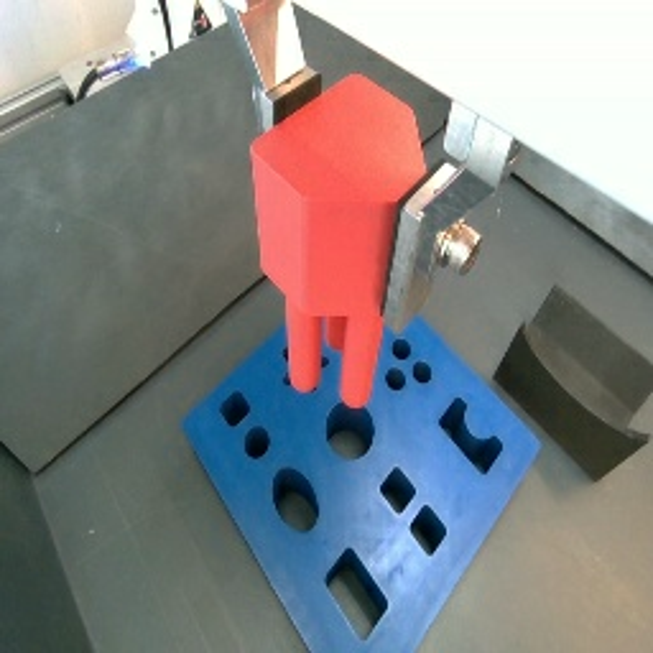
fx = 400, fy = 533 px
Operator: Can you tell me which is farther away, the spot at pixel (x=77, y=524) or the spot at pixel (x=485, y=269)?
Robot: The spot at pixel (x=485, y=269).
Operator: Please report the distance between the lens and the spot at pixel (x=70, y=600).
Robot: Around 0.33 meters.
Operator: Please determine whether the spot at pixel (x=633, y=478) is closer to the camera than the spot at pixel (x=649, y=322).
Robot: Yes.
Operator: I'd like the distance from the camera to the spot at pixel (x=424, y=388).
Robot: Around 0.37 meters.
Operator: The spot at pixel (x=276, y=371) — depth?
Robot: Around 0.38 meters.
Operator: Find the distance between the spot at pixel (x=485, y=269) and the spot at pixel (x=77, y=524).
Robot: Around 0.49 meters.
